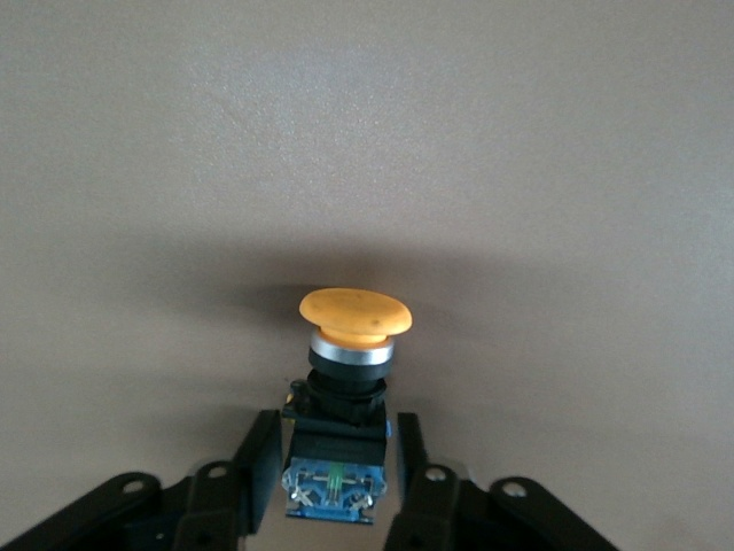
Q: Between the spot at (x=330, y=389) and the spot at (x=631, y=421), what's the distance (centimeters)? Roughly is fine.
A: 13 cm.
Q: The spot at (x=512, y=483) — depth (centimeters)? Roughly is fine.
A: 11 cm.
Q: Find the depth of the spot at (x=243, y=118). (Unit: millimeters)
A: 157 mm.
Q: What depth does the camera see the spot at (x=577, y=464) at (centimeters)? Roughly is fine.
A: 19 cm.
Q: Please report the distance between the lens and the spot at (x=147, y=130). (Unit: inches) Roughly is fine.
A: 6 in.
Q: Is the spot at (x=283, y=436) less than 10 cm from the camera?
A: No.
